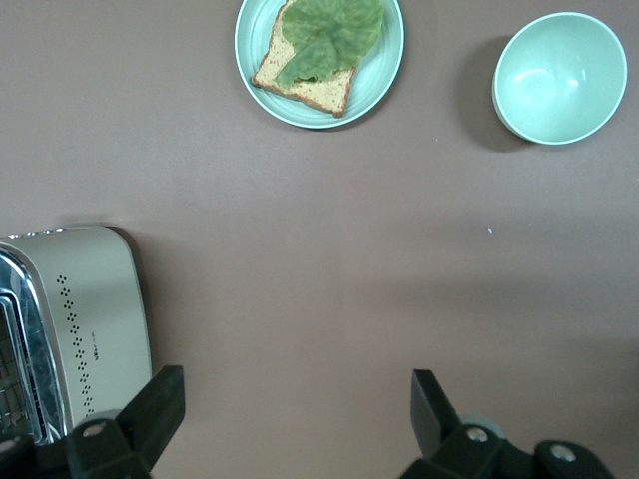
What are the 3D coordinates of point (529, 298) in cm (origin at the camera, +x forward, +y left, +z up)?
(49.5, -26.7, -7.1)

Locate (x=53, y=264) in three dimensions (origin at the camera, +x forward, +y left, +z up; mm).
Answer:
(382, 268, -21)

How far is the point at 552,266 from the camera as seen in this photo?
0.49 meters

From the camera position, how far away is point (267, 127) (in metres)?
0.49

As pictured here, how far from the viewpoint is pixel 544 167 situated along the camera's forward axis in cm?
47.2

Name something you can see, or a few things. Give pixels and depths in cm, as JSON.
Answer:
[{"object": "toaster", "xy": [89, 318], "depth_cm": 41.5}]

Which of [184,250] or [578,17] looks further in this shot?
[184,250]

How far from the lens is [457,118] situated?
47.2 centimetres

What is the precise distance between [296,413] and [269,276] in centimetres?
20.0

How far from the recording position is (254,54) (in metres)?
0.47

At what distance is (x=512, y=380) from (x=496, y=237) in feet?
0.64

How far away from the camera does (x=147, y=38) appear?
0.49 meters

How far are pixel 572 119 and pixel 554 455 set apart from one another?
0.46 m

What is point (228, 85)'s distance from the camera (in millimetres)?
486

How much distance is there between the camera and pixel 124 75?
1.621 feet

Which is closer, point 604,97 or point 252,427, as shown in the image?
point 604,97

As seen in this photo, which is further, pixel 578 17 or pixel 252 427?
pixel 252 427

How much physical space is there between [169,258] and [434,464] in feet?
1.62
